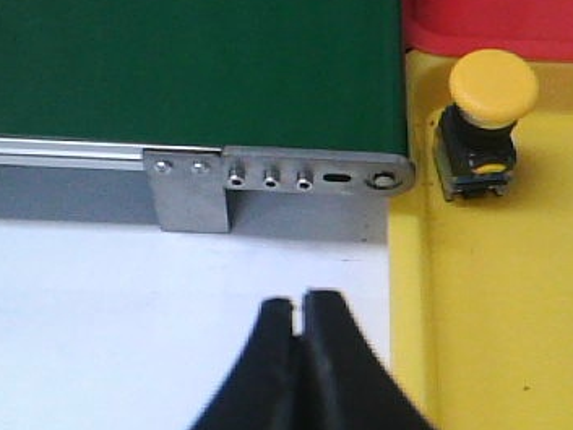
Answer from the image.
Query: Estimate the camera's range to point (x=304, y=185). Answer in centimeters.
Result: 33.7 cm
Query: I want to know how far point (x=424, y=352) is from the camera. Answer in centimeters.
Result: 33.3 cm
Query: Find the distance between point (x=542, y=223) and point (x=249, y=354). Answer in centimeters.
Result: 31.5 cm
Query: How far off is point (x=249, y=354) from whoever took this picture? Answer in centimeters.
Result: 9.6 cm
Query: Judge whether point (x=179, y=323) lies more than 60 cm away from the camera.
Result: no
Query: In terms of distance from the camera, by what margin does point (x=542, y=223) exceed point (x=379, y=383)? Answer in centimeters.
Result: 29.5 cm
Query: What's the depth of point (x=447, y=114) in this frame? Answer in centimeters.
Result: 36.9 cm
